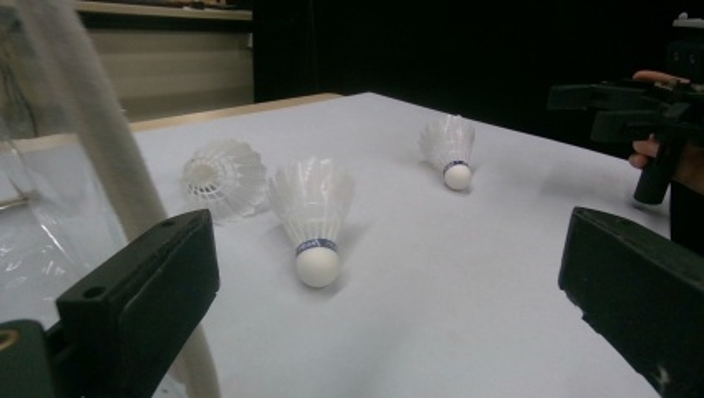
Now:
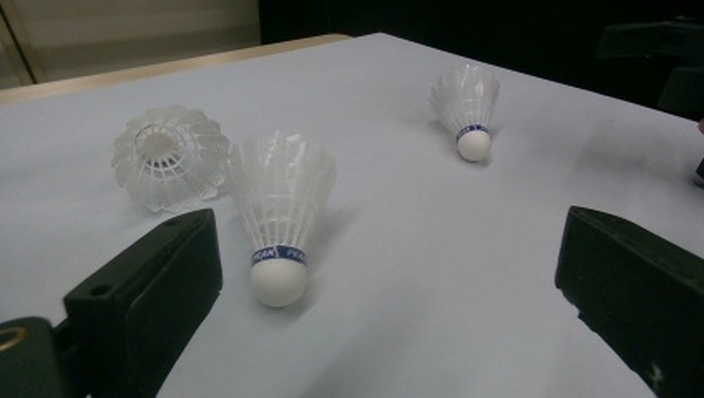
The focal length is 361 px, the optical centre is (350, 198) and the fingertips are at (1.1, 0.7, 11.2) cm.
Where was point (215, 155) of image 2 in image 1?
[252, 181]
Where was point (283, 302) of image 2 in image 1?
[322, 283]
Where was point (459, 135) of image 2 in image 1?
[445, 169]
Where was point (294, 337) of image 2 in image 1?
[331, 309]
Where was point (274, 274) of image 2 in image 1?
[316, 259]
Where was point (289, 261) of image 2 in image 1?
[327, 249]
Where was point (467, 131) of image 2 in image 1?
[451, 166]
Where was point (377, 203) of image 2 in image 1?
[384, 219]
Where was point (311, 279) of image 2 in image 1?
[340, 269]
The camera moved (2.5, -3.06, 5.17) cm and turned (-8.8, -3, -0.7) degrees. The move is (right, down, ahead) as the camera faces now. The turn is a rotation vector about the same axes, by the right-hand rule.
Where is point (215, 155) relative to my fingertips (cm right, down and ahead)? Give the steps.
Same point in image 1: (252, 181)
Lens distortion: small
Without the rotation = (252, 181) rotated by (8.8, 3, 0.7) degrees = (271, 124)
Disparity in x = 271 - 215 = 56 px
Pixels from centre = 271 - 350 = -79 px
Depth = (focal length * move right - pixels from centre * move ahead) / disparity = (361 * 2.5 - (-79) * 5.17) / 56 = (902.5 - (-408.43)) / 56 = 1310.93 / 56 = 23.4 cm
Right of the camera = (x - centre x) * depth / focal length = (215 - 350) * 23.4 / 361 = -8.8 cm
Down from the camera = (y - centre y) * depth / focal length = (155 - 198) * 23.4 / 361 = -2.8 cm
From the fingertips = (right, down, depth) - fingertips = (-8.8, -2.8, 23.4) - (1.1, 0.7, 11.2) = (-9.9, -3.5, 12.2) cm
Is that point where the fingertips would close? no
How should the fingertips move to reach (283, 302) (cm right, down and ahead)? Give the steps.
Same point in image 1: (322, 283)
Lens distortion: small
Without the rotation = (322, 283) rotated by (8.8, 3, 0.7) degrees = (341, 226)
Disparity in y = 226 - 302 = -76 px
Pixels from centre = 226 - 198 = 28 px
Depth = (focal length * move down - pixels from centre * move ahead) / disparity = (361 * (-3.06) - 28 * 5.17) / (-76) = (-1104.66 - 144.76) / (-76) = -1249.42 / (-76) = 16.4 cm
Right of the camera = (x - centre x) * depth / focal length = (283 - 350) * 16.4 / 361 = -3.0 cm
Down from the camera = (y - centre y) * depth / focal length = (302 - 198) * 16.4 / 361 = 4.7 cm
From the fingertips = (right, down, depth) - fingertips = (-3.0, 4.7, 16.4) - (1.1, 0.7, 11.2) = (-4.1, 4.0, 5.2) cm
Is that point where the fingertips would close? no
